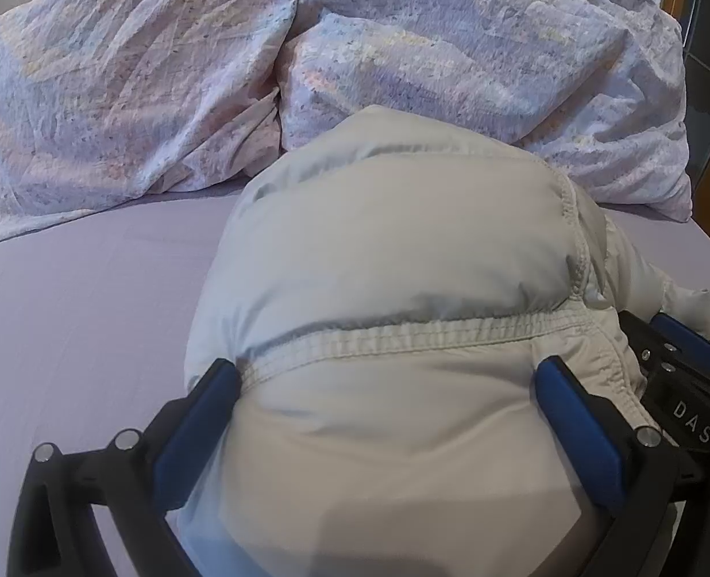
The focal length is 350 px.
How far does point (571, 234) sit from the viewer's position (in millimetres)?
117

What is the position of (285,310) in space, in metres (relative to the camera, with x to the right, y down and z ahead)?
(-0.022, 0.007, 0.109)

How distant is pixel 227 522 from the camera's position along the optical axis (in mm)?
83

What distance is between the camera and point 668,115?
293 mm

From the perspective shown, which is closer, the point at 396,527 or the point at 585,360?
the point at 396,527

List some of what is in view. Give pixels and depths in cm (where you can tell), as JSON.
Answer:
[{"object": "lilac bed sheet", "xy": [65, 307]}, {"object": "crumpled pink-lilac duvet", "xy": [289, 49], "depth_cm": 26.9}]

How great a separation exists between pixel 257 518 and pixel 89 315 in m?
0.173

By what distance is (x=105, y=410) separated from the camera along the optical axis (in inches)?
5.28

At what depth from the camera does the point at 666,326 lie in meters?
0.143

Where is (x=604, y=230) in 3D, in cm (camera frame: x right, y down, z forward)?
(11.9, -2.7, 13.7)

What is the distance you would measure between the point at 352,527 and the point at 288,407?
0.129ft

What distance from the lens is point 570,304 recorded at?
115 millimetres

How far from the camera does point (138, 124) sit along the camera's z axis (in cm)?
25.1

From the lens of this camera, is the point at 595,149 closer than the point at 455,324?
No

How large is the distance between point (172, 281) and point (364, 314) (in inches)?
6.19

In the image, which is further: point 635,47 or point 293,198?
point 635,47

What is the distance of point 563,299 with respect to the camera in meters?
0.113

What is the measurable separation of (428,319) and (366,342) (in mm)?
20
